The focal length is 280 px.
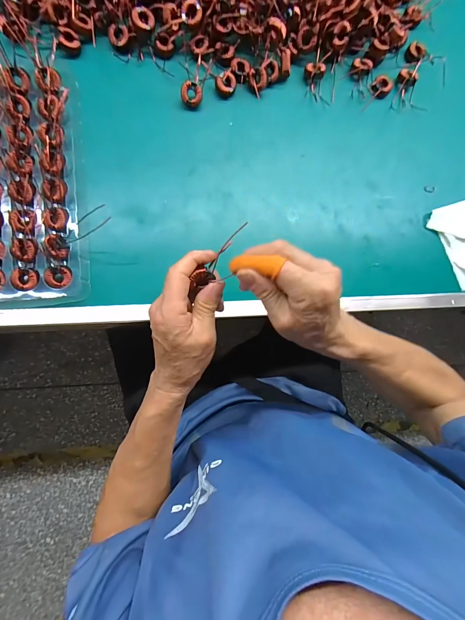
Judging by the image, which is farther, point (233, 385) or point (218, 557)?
point (233, 385)

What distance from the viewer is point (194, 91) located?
359mm

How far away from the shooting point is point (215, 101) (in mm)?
378

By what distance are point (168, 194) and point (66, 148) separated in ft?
0.411

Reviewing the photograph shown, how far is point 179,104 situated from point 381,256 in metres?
0.340

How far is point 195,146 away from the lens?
14.67 inches

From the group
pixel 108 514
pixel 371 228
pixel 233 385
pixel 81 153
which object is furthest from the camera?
pixel 233 385

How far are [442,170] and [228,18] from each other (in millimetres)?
357

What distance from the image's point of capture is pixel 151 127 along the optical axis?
0.372 meters

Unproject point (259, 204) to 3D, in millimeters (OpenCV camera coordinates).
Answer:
(36, -138, 372)

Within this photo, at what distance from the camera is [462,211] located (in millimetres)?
408

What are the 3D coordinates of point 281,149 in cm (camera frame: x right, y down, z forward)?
(6.6, -21.8, 38.5)

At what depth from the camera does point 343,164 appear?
0.393 meters

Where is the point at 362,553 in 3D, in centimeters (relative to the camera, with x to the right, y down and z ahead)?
(6.9, 13.0, 15.1)

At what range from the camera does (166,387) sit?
278mm

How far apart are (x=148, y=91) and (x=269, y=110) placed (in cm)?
16.3

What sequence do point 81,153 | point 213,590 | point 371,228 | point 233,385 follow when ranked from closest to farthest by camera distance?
point 213,590 → point 81,153 → point 371,228 → point 233,385

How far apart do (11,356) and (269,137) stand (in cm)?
103.1

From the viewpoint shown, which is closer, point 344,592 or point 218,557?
point 344,592

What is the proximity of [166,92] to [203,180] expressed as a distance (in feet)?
0.423

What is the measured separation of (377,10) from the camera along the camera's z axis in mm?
371

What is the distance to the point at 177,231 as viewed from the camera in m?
0.356

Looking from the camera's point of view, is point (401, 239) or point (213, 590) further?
point (401, 239)
